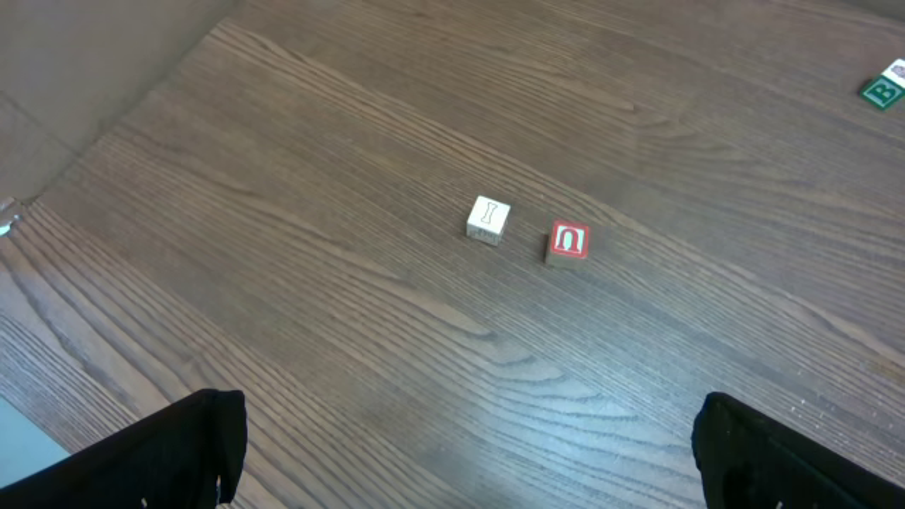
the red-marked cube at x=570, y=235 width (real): 1.3 inches
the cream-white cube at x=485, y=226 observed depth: 15.6 inches
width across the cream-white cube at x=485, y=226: 1.2 inches
